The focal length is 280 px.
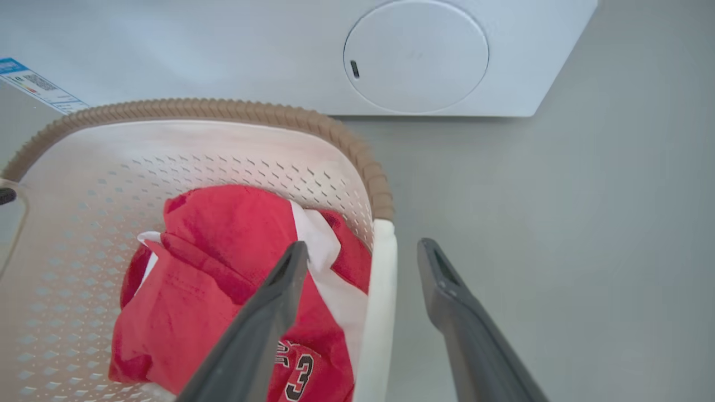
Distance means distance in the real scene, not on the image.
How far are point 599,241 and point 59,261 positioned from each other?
0.456 m

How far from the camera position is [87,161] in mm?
204

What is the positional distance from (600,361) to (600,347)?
1.1 centimetres

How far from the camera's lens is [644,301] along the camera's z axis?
22.5 cm

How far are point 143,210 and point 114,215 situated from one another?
0.022 metres

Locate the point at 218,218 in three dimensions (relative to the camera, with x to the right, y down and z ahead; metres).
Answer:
(-0.105, -0.004, 0.206)

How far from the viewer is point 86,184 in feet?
0.695

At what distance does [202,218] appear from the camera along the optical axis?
210 mm

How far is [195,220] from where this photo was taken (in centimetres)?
21.1

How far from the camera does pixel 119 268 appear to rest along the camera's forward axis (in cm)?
23.2

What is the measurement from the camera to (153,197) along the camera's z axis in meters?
0.235

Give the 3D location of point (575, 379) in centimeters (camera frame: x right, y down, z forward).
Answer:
(18.0, 12.9, 22.0)

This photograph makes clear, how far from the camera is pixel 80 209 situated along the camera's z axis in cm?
21.4

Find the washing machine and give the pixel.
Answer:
[280, 55]

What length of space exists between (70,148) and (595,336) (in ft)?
1.449
